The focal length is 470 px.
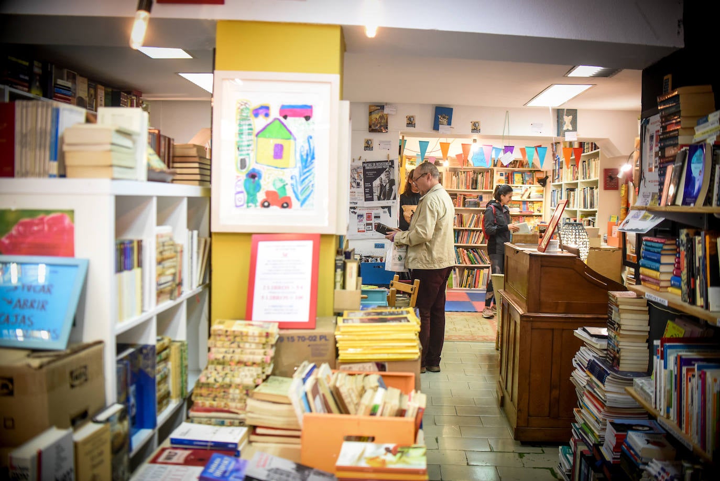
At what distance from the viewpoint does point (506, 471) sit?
2850 mm

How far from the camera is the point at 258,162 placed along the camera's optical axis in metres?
2.48

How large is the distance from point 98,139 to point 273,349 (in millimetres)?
1130

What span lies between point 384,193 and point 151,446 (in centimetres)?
449

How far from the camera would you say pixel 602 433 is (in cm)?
249

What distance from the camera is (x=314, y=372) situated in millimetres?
2031

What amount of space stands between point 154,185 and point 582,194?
6.95 m

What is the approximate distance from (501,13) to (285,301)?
6.26 feet

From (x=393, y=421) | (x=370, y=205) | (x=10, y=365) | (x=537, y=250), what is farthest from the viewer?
(x=370, y=205)

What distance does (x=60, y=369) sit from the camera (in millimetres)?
1479

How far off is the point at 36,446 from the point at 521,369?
2719 mm

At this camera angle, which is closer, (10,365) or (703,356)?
(10,365)

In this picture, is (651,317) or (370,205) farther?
(370,205)

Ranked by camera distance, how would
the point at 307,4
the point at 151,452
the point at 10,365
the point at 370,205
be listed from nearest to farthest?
the point at 10,365, the point at 151,452, the point at 307,4, the point at 370,205

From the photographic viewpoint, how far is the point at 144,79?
4820 mm

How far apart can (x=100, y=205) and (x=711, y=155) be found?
7.70 ft

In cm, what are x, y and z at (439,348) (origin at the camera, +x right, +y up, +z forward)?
(75, -102, 443)

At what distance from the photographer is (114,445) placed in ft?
5.38

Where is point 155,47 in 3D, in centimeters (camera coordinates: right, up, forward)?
(-155, 146, 356)

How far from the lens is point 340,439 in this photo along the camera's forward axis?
5.74 feet

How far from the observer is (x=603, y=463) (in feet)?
7.84

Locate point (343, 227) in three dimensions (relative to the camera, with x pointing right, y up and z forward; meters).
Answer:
(-0.09, 0.07, 2.55)
